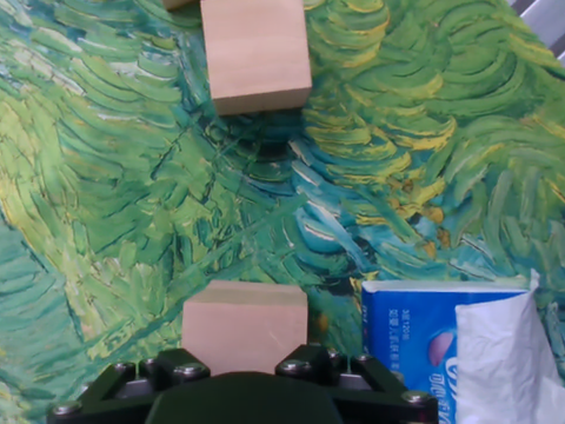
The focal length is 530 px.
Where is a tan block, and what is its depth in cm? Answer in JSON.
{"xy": [254, 28], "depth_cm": 31.4}
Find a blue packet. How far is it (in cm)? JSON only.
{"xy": [406, 306], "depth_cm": 32.1}
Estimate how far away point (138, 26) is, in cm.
37.0
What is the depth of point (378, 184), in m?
0.37
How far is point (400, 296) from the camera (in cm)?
32.2
